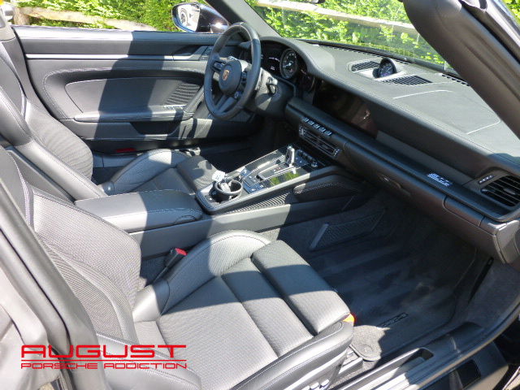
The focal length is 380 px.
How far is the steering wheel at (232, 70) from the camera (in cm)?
141.4
